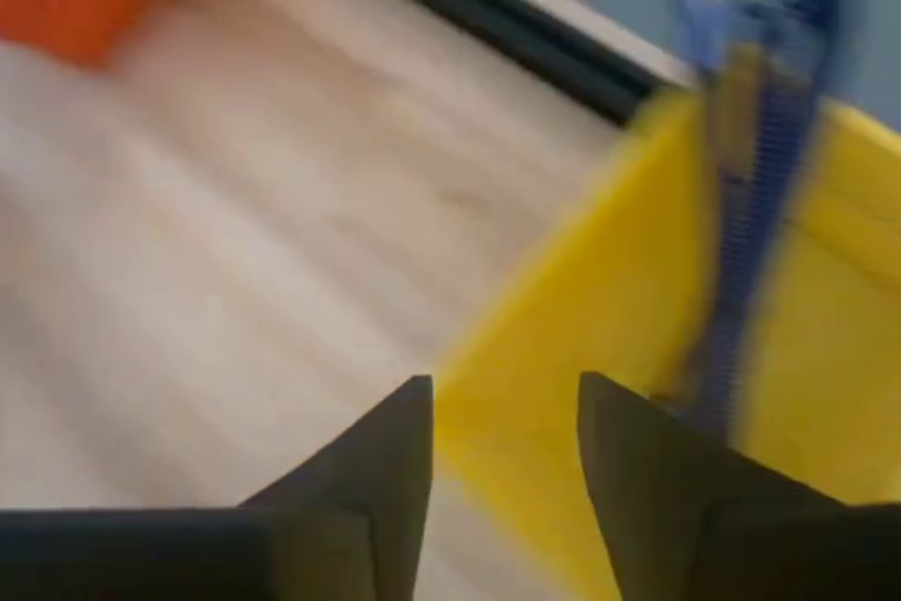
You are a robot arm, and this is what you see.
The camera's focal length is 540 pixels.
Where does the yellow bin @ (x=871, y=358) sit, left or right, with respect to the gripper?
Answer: right
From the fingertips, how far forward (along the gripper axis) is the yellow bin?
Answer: 7.8 cm
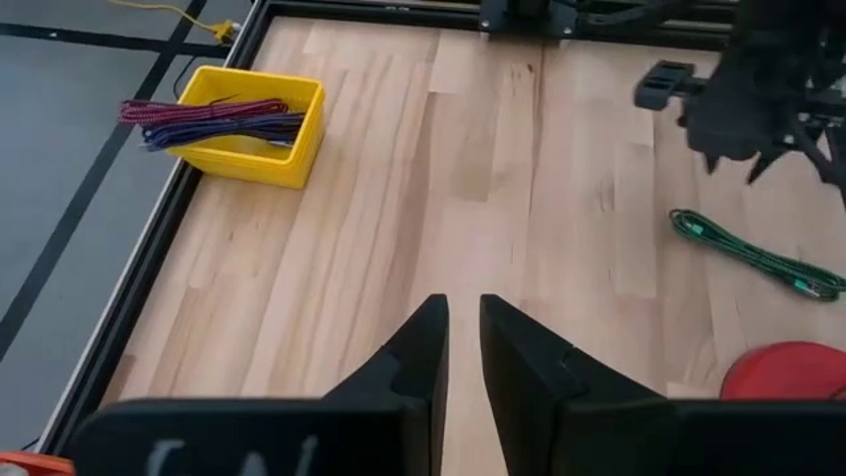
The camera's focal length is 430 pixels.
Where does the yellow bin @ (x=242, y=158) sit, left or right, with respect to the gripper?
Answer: left
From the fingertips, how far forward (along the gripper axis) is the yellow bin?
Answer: 34.4 cm
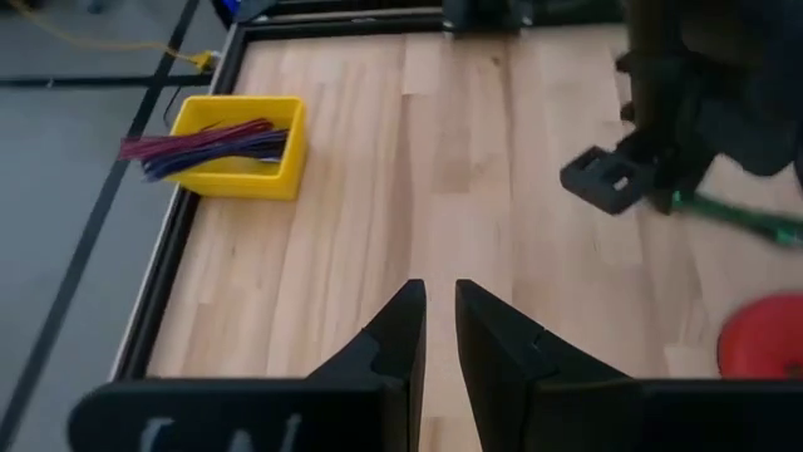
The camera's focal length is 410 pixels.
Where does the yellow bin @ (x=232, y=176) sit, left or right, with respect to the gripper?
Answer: left
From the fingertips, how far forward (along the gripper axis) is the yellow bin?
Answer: 33.4 cm
